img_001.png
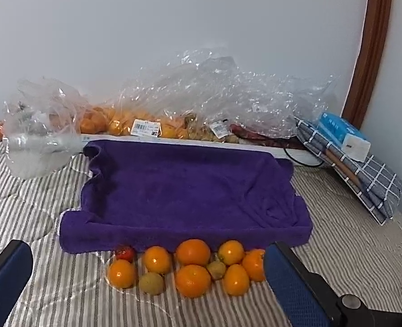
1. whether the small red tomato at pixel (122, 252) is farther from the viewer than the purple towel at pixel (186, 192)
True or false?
False.
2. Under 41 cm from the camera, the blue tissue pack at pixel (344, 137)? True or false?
False.
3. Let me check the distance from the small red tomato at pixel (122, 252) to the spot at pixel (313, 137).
Straight line: 46.6 cm.
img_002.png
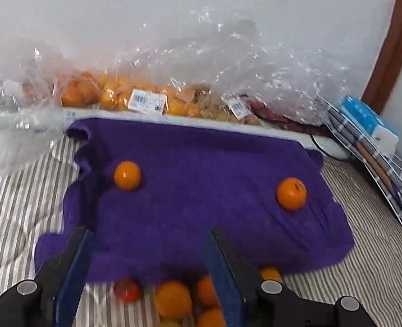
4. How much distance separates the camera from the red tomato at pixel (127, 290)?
Maybe 21.5 cm.
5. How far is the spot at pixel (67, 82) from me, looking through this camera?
39.1 cm, roughly.
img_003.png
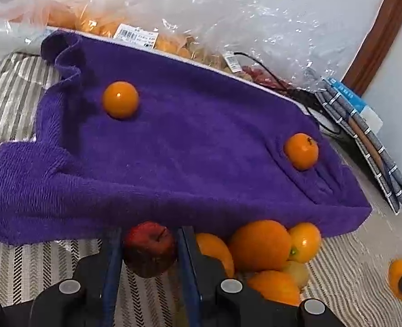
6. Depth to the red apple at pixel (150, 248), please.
The camera is 10.7 cm from the red apple at pixel (150, 248).
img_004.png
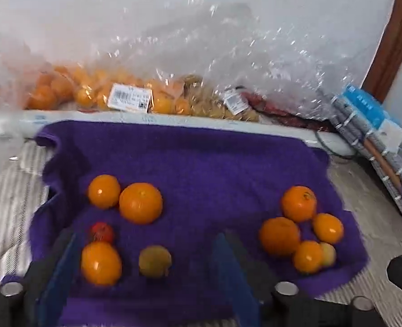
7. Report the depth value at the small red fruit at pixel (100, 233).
The camera is 21.8 cm from the small red fruit at pixel (100, 233).
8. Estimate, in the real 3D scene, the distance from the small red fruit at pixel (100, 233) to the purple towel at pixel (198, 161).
Around 15.9 cm.
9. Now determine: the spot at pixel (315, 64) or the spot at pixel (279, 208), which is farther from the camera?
I think the spot at pixel (315, 64).
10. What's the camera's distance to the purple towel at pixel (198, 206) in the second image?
Maybe 32.7 cm.
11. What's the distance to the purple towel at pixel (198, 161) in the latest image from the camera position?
I'd estimate 34.1 cm.
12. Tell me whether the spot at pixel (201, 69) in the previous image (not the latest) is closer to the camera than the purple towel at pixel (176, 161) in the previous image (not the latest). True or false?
False.
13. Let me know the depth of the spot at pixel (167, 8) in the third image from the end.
It's about 43.4 cm away.
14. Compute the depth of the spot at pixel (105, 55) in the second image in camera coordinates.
44.1 cm from the camera.
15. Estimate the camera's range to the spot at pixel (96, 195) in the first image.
The camera is 36.9 cm from the spot at pixel (96, 195) in the first image.
